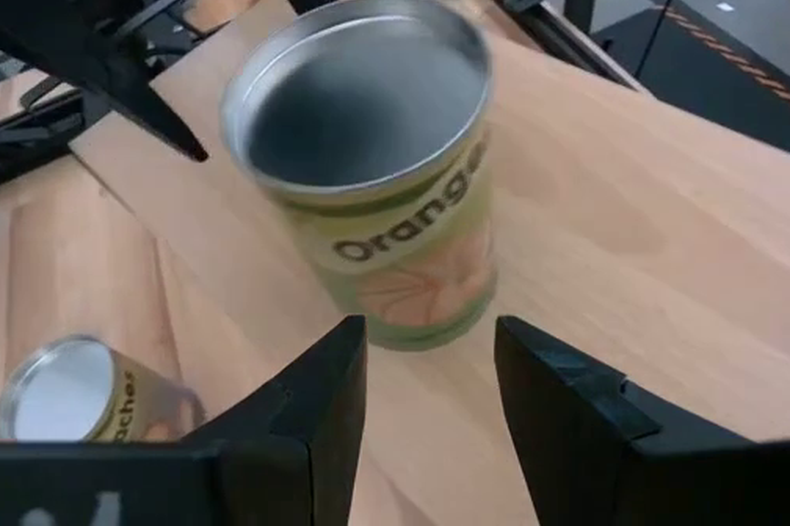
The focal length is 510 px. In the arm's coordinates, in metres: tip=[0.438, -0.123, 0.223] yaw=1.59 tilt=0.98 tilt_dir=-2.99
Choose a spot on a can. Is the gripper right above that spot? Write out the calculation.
Can: pixel (380, 182)
Where the gripper would land: (467, 429)
Gap right in the image ~ -0.008 m
Gap up in the image ~ 0.027 m
Image right, in the arm's axes = (cos(yaw), sin(yaw)) = (cos(1.59), sin(1.59)) = (-0.019, 1.000)
Image up, in the arm's axes = (-sin(yaw), cos(yaw)) = (-1.000, -0.019)
Move = gap right * image right + gap up * image up = -0.008 * (-0.019, 1.000) + 0.027 * (-1.000, -0.019) = (-0.027, -0.009) m
Goal = tip + move = (0.438, -0.123) + (-0.027, -0.009) = (0.411, -0.132) m
Distance to move = sqrt((-0.027)**2 + (-0.009)**2) = 0.028 m
Lined up (within 0.02 m)? 0.028 >= 0.02, so no
